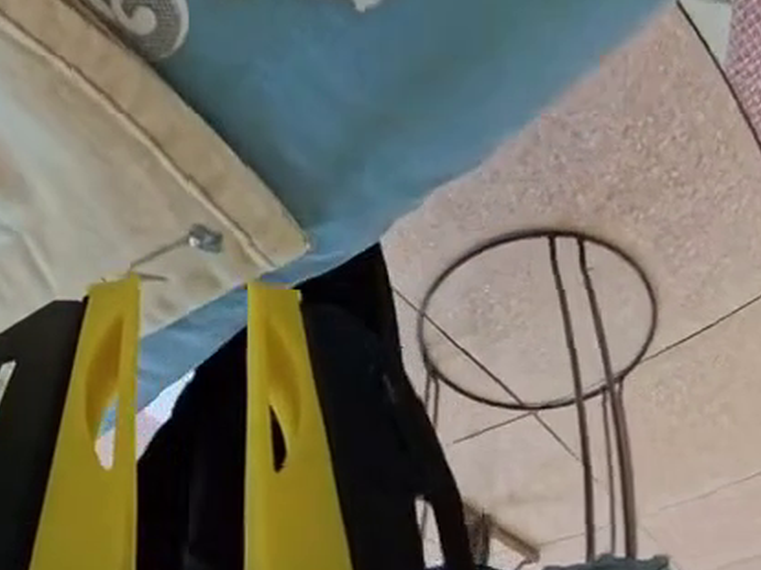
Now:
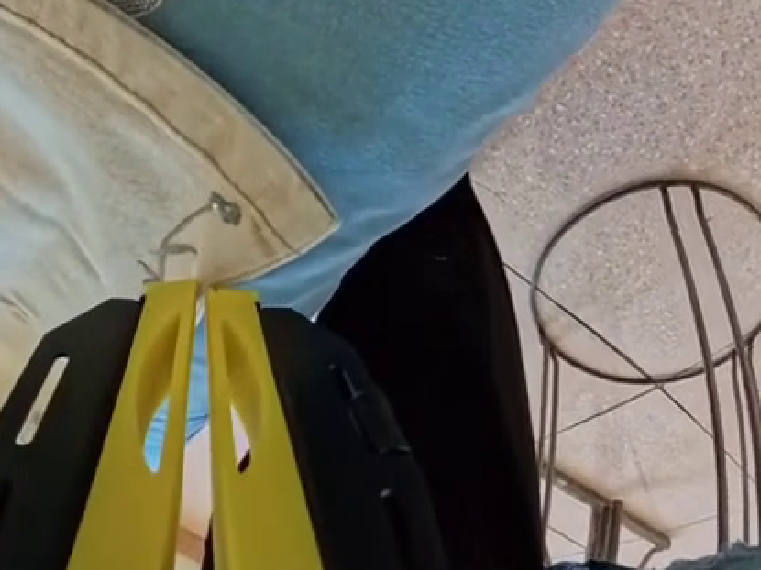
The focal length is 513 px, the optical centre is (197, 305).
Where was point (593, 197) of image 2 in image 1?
[484, 239]
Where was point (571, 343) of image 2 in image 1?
[451, 368]
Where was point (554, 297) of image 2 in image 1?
[439, 325]
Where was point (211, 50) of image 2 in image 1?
[207, 106]
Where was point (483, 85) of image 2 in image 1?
[430, 172]
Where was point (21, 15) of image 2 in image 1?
[28, 37]
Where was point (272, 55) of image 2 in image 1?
[261, 122]
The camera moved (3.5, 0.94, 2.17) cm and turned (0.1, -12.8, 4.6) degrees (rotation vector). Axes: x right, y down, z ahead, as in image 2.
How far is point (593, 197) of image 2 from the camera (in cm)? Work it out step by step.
Match in image 1: (484, 239)
Lens distortion: too large to triangulate
Depth by eye ≈ 63.6 cm
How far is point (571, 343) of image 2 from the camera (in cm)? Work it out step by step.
Match in image 1: (451, 368)
Lens distortion: too large to triangulate
Depth by eye ≈ 83.5 cm
